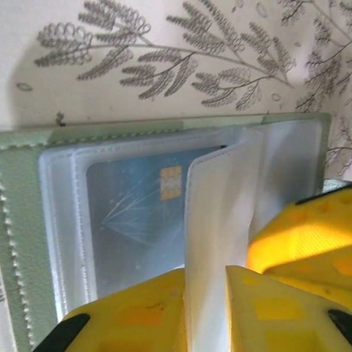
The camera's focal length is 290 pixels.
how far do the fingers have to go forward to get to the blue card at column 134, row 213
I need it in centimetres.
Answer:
1.2 cm
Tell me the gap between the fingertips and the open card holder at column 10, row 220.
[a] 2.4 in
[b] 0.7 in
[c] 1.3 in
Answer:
a
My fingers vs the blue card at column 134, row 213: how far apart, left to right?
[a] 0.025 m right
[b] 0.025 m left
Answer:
b
